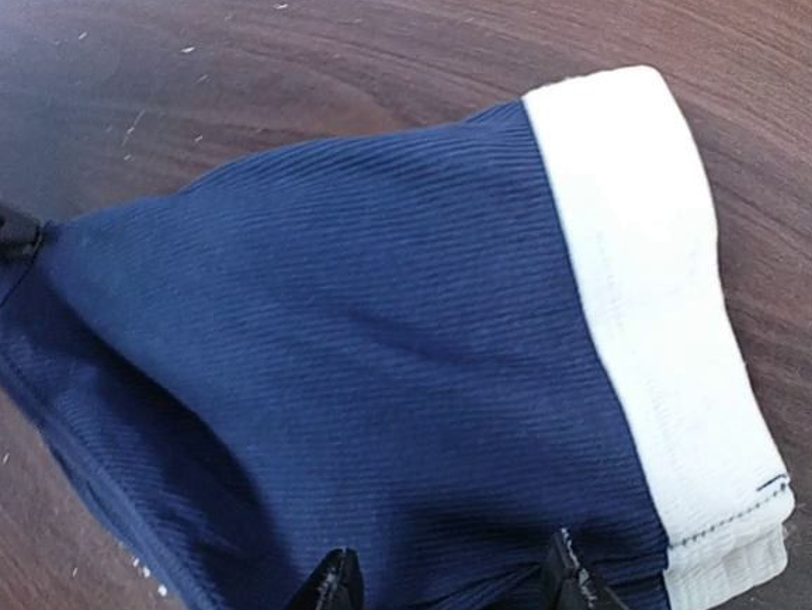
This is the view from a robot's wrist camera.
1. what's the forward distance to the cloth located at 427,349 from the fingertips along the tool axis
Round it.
~3 cm
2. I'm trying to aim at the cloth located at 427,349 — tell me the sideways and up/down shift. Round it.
1 cm to the left and 4 cm up
